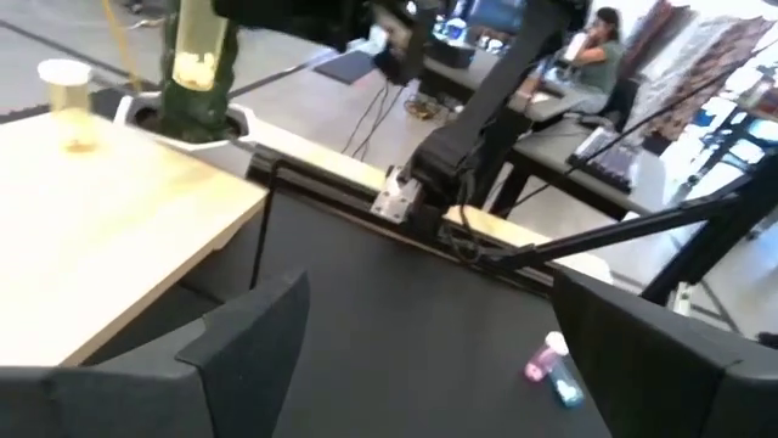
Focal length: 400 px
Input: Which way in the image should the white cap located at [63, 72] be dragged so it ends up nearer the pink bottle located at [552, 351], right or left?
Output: right
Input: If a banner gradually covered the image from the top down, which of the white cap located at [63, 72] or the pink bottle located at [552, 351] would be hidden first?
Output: the white cap
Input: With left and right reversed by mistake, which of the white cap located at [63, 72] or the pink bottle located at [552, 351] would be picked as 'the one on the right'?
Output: the white cap
